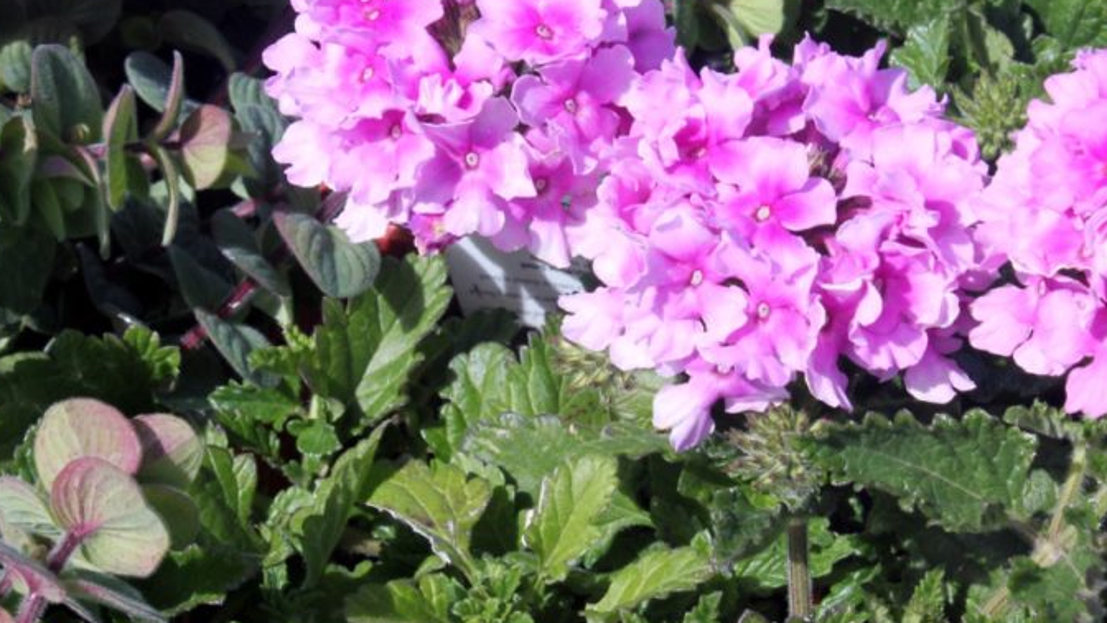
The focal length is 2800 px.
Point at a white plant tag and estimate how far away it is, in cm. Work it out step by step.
Position in the image: (508, 281)
Edges: (448, 266), (585, 289)
Span in pixels = sqrt((585 - 448)^2 + (289 - 266)^2) = 139 px
Physical span: about 2.4 cm
Depth = focal length * physical span / span in pixels = 2800 * 2.4 / 139 = 48.3 cm
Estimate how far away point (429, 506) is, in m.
0.43
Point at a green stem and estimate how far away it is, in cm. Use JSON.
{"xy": [1004, 595], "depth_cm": 40.1}
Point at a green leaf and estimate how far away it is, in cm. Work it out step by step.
Position in the image: (938, 467)
Edges: (817, 445), (1027, 482)
Span in pixels = sqrt((1027 - 817)^2 + (482 - 445)^2) = 213 px
Physical span: about 3.0 cm
Depth = focal length * physical span / span in pixels = 2800 * 3.0 / 213 = 39.4 cm
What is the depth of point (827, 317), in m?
0.38
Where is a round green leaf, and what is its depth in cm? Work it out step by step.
Position in the image: (109, 518)
Edges: (63, 468), (155, 567)
Span in pixels = sqrt((155 - 63)^2 + (567 - 468)^2) = 135 px
Physical span: about 1.8 cm
Depth = focal length * physical span / span in pixels = 2800 * 1.8 / 135 = 37.3 cm
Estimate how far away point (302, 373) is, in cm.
46.1
